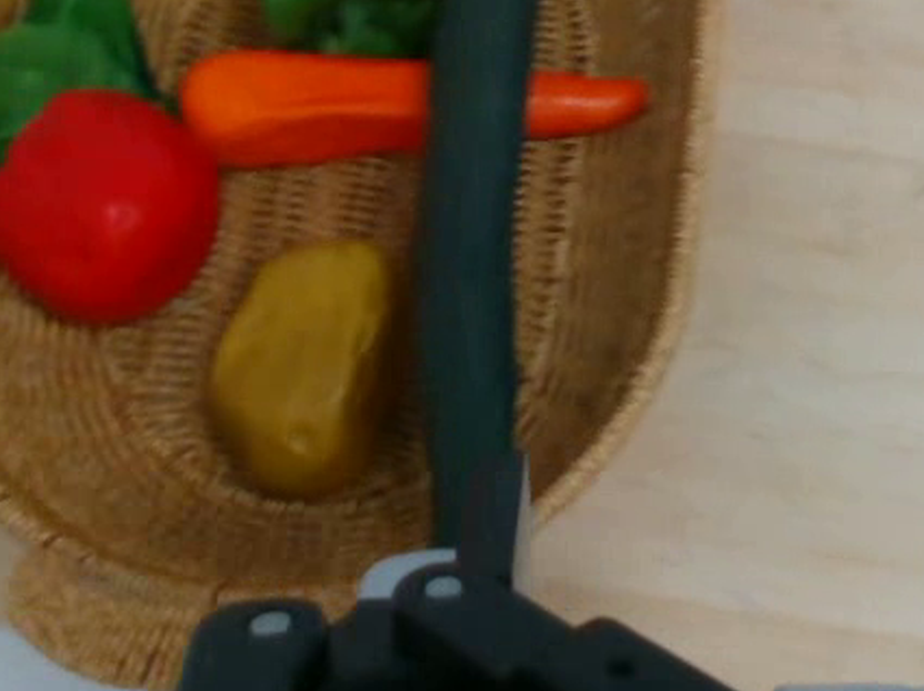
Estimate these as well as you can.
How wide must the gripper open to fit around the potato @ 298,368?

Maybe 2.3 inches.

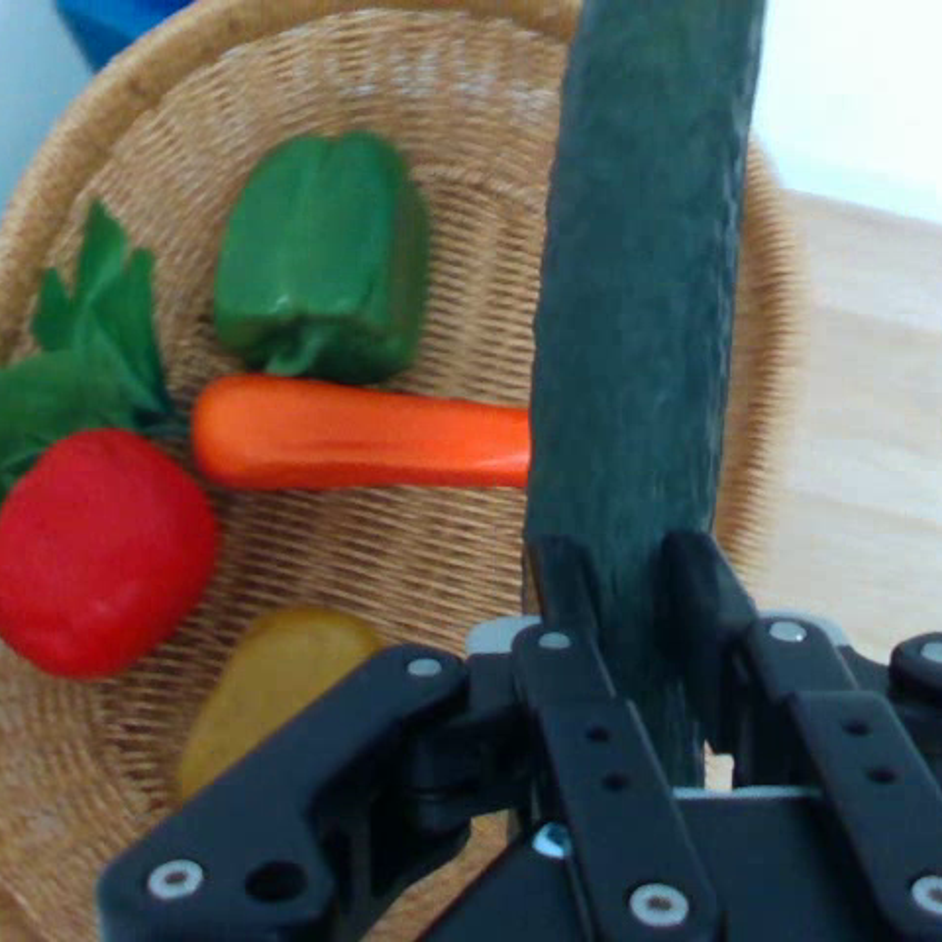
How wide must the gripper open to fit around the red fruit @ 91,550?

Maybe 2.7 inches.

